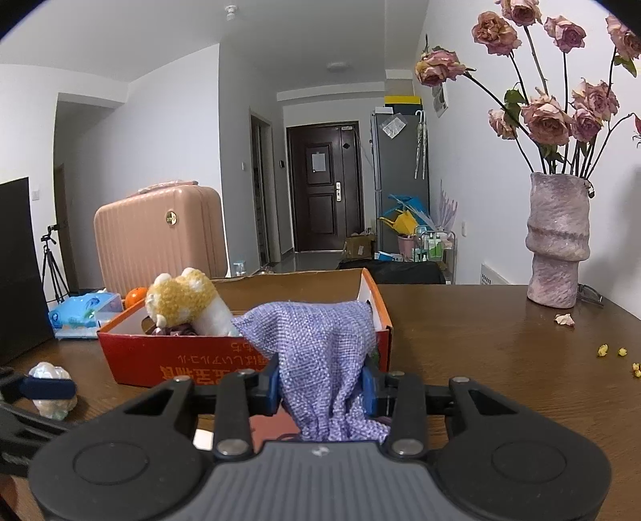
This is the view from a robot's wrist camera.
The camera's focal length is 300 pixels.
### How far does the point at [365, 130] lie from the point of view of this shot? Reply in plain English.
It's about 4.18 meters away.

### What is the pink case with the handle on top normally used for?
It is normally used for carrying clothes and belongings when travelling.

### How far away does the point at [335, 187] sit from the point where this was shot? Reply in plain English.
Roughly 4.61 meters.

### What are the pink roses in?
The roses are in a pinkish, marbled vase on the table.

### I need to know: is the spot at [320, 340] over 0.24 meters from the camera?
No.

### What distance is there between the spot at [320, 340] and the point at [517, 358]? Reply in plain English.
roughly 0.31 meters

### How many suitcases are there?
There is one suitcase.

